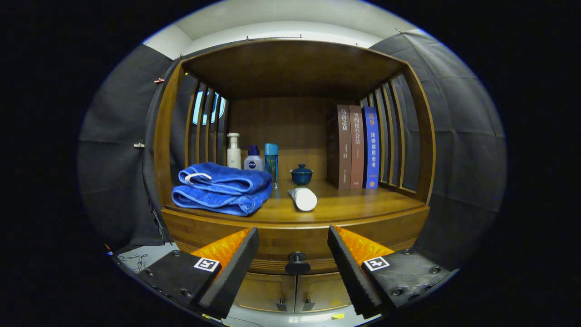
Camera-wise, point x=416, y=136 or the slim blue bottle located at x=271, y=163, which is closer?
the slim blue bottle located at x=271, y=163

Is the white tube located at x=302, y=198 located more distant from the camera compared to the blue cap located at x=253, y=150? (Y/N)
N

Tell me the distance between the dark teal lidded cup located at x=302, y=174 and the white pump bottle located at x=233, y=151. Answer in meters.
~0.211 metres

what is distance between point x=275, y=247 and the white tube located at x=302, y=198
Answer in meters.
~0.103 metres

